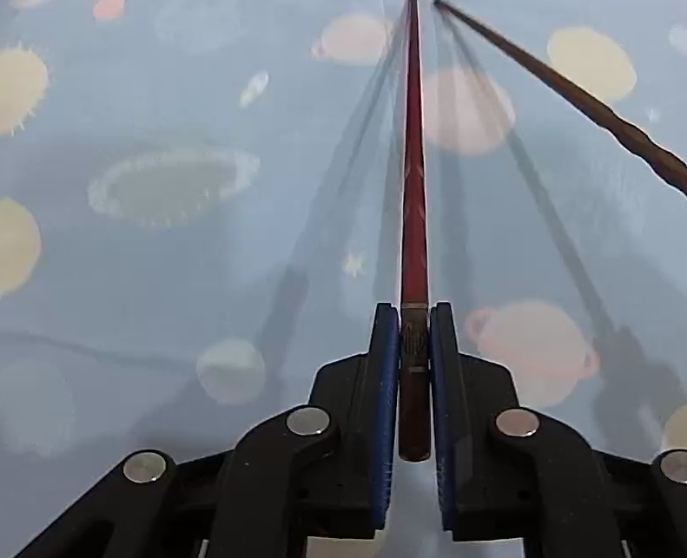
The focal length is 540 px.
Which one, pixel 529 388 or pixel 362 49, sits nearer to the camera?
pixel 529 388

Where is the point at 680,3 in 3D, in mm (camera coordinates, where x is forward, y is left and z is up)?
(266, -222, 176)

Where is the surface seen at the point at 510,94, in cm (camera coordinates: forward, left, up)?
(23.2, -7.8, 8.6)

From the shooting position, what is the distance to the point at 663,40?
25.1 centimetres

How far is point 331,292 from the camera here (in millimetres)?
198

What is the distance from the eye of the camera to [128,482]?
0.074m

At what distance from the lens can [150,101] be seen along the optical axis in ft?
0.752

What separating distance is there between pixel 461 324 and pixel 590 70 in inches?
6.16

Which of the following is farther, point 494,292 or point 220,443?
point 494,292

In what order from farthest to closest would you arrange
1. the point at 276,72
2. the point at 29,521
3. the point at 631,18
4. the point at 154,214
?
the point at 631,18 → the point at 276,72 → the point at 154,214 → the point at 29,521

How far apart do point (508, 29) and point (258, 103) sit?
138 millimetres

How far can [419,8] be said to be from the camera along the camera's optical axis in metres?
0.254

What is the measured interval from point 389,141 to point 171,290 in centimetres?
10.9

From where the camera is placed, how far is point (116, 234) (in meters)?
0.205

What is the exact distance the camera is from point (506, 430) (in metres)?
0.080

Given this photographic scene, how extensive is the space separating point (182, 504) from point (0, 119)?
24.0 centimetres

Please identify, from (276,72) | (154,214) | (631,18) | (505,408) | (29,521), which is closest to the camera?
(505,408)

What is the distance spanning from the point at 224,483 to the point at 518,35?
0.258 metres

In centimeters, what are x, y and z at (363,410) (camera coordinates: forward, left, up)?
(9.2, -0.3, -2.3)

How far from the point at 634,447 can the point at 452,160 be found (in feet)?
0.459

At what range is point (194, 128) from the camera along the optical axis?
0.734 feet

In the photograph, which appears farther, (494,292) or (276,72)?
(276,72)

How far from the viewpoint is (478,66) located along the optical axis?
0.238 m
